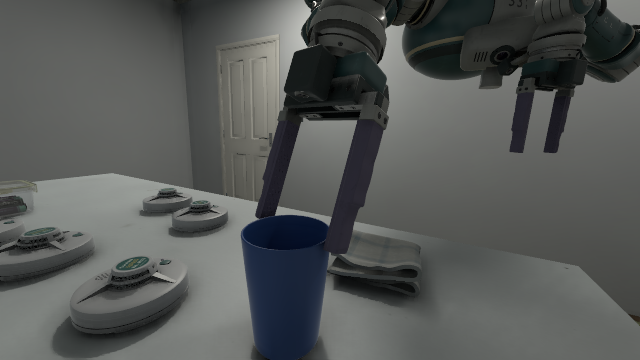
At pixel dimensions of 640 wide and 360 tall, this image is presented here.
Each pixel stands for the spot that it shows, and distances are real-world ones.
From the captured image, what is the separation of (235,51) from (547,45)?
9.615 ft

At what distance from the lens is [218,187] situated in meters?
3.182

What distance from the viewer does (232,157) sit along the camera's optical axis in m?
2.994

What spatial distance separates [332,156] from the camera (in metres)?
2.365

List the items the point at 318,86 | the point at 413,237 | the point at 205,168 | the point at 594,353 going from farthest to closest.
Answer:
1. the point at 205,168
2. the point at 413,237
3. the point at 594,353
4. the point at 318,86

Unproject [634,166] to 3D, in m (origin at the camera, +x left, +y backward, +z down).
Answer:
(-1.905, -1.464, -0.082)

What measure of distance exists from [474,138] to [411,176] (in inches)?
20.96

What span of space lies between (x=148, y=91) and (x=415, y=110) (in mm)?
2897

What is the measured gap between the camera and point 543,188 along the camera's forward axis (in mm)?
1675

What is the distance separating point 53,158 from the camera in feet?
7.084

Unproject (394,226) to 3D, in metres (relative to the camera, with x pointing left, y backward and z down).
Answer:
(-0.676, -2.194, 0.422)

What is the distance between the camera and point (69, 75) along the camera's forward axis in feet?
7.182

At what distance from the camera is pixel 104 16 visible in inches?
92.81

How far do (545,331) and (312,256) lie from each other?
0.806 ft

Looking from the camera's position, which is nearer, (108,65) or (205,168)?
(108,65)

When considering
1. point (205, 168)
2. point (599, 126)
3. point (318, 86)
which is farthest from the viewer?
point (205, 168)

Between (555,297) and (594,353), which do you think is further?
(555,297)

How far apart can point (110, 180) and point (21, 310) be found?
722 millimetres

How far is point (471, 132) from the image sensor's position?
1.814 m

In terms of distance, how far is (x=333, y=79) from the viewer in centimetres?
19.1

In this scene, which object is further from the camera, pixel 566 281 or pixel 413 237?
pixel 413 237

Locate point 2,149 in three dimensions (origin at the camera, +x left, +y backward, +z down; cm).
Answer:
(250.1, -190.4, -24.0)

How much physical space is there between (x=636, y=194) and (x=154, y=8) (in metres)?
4.492
